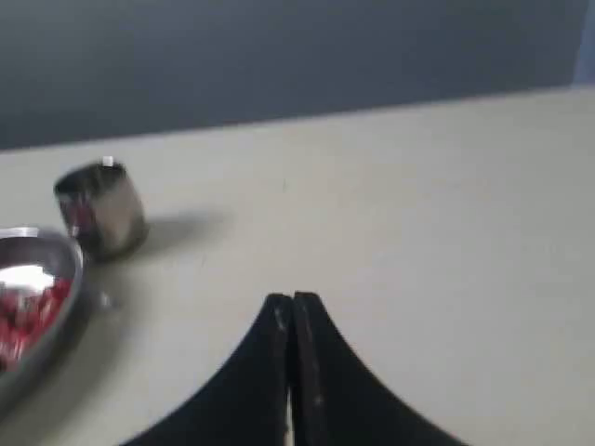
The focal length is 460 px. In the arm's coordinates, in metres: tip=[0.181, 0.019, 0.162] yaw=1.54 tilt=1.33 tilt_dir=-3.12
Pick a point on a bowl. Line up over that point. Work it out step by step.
Bowl: pixel (51, 329)
Where the gripper would land: below the image
Offset right in the image: about -0.205 m
Offset up in the image: about 0.148 m
Image right, in the arm's axes = (cos(yaw), sin(yaw)) = (cos(1.54), sin(1.54)) = (0.031, 1.000)
Image up, in the arm's axes = (-sin(yaw), cos(yaw)) = (-1.000, 0.031)
Move = offset right * image right + offset up * image up = -0.205 * (0.031, 1.000) + 0.148 * (-1.000, 0.031) = (-0.154, -0.200) m
Goal = tip + move = (0.181, 0.019) + (-0.154, -0.200) = (0.027, -0.181) m
Length of the move = sqrt((-0.154)^2 + (-0.200)^2) = 0.252 m
Already lined up (within 0.02 m)? 0.252 >= 0.02, so no
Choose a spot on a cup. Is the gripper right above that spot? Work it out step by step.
Cup: pixel (100, 209)
Where the gripper would land: below the image
Offset right in the image: about -0.206 m
Offset up in the image: about 0.274 m
Image right, in the arm's axes = (cos(yaw), sin(yaw)) = (cos(1.54), sin(1.54)) = (0.031, 1.000)
Image up, in the arm's axes = (-sin(yaw), cos(yaw)) = (-1.000, 0.031)
Move = offset right * image right + offset up * image up = -0.206 * (0.031, 1.000) + 0.274 * (-1.000, 0.031) = (-0.280, -0.198) m
Goal = tip + move = (0.181, 0.019) + (-0.280, -0.198) = (-0.099, -0.179) m
Length of the move = sqrt((-0.280)^2 + (-0.198)^2) = 0.343 m
Lined up (within 0.02 m)? 0.343 >= 0.02, so no
